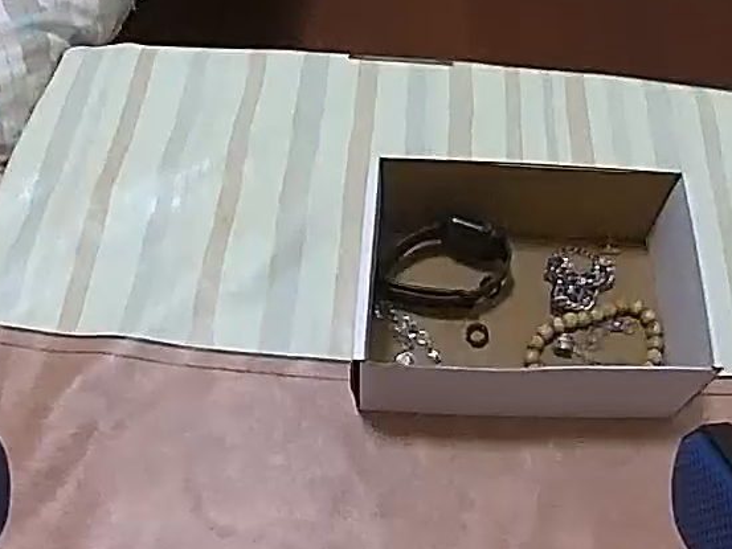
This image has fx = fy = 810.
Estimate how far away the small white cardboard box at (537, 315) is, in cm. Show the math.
True span ≈ 13.6 cm
Opposite edges: (533, 417), (543, 165)
Span in pixels = √((543 − 533)² + (417 − 165)²) = 252 px
Distance from the camera = focal length × true span ÷ span in pixels = 810 × 13.6 ÷ 252 = 43.7 cm
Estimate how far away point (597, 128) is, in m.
0.53
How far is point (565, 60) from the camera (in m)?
1.18
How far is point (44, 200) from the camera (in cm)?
50.4
